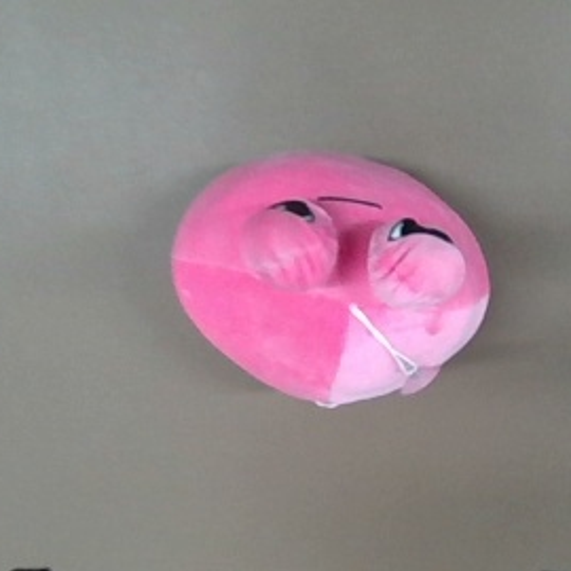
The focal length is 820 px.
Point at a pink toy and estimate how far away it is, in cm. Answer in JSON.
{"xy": [324, 269], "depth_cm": 38.7}
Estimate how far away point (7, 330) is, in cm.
58.0
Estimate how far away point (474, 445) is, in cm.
60.2
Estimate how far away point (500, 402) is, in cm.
59.6
